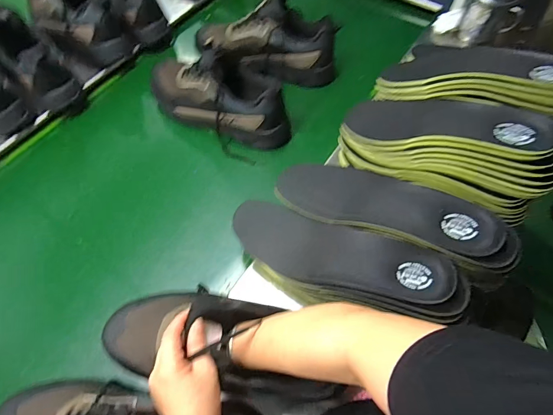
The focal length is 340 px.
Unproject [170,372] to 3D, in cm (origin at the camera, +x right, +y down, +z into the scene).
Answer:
(-10.0, 15.5, 31.5)

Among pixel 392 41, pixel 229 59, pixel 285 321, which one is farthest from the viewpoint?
pixel 392 41

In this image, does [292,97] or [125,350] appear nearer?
[125,350]

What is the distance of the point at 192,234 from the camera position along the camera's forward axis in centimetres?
61.7

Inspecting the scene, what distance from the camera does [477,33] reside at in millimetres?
836

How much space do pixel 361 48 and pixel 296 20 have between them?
0.617m

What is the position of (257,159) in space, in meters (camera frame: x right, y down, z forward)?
(-0.038, -0.098, 0.684)

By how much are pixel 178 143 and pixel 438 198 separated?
510mm

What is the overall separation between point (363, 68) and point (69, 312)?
118.9 centimetres

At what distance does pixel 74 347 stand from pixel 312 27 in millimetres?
739

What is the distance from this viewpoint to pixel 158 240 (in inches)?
24.05

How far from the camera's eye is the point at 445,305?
425 mm

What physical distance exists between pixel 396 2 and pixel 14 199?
1184mm

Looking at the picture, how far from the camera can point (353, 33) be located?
120.5cm

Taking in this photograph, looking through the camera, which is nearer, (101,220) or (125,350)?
(125,350)

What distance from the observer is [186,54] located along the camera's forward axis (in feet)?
2.908

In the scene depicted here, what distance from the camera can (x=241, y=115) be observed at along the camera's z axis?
0.655m

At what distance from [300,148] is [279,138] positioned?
48 mm

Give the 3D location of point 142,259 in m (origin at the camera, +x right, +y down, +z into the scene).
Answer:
(-0.238, 0.092, 0.596)

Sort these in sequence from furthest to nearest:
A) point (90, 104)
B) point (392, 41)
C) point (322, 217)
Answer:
point (392, 41) → point (90, 104) → point (322, 217)

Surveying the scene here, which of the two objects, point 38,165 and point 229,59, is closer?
point 229,59

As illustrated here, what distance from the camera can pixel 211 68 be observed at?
620mm

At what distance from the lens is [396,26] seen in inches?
44.33
